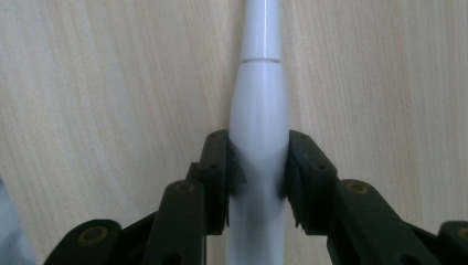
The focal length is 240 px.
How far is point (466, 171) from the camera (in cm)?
12.4
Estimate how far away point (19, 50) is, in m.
0.099
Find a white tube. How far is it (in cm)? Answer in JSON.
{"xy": [258, 125], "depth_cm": 8.0}
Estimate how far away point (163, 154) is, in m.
0.111
